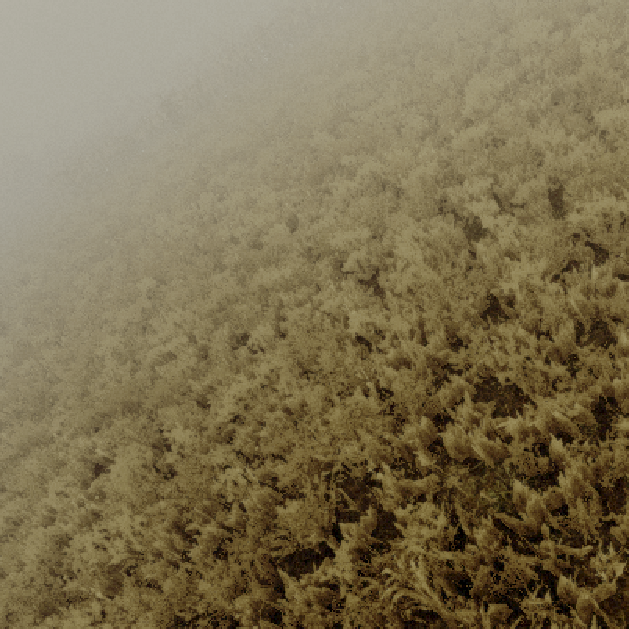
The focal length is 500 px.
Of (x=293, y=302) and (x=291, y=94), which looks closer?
(x=293, y=302)

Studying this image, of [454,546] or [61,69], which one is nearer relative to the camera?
[454,546]

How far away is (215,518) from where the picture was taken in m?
5.59

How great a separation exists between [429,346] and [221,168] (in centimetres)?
1175

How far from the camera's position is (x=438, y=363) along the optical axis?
17.4ft

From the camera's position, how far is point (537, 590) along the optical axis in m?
3.17

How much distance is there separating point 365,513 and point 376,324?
227 cm

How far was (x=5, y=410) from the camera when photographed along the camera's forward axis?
33.4 ft

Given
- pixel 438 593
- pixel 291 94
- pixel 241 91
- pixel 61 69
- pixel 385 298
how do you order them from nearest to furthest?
1. pixel 438 593
2. pixel 385 298
3. pixel 291 94
4. pixel 241 91
5. pixel 61 69

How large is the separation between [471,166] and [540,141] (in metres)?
1.00

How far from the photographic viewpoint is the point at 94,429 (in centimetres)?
867

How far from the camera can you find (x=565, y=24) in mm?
9335

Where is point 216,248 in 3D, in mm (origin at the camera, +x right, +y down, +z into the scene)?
(-1990, -1350, 10529)

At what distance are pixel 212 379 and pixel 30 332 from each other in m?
8.10

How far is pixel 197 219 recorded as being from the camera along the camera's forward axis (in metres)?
13.0

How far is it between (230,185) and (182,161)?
274 inches

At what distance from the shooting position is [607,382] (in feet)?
12.7

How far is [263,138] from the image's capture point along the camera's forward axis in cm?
1466

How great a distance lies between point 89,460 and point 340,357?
15.5 feet

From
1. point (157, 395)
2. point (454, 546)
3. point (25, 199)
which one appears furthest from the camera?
point (25, 199)

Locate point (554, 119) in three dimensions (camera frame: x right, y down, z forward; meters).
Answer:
(3.71, -2.98, 7.64)

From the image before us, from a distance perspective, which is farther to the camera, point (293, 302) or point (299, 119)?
point (299, 119)

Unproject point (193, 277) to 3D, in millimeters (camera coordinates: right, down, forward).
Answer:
(-2222, -661, 9455)
